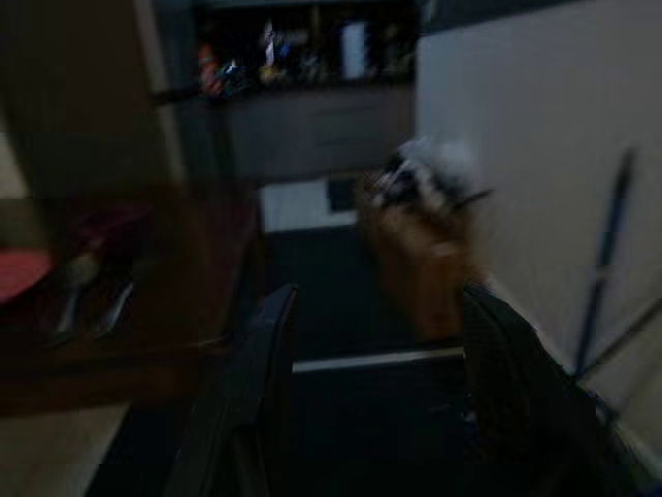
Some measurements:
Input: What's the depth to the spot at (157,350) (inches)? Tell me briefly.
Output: About 15.4 in.
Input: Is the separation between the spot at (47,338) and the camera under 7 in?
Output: no
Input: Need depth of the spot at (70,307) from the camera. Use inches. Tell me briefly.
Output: 18.6 in, roughly.
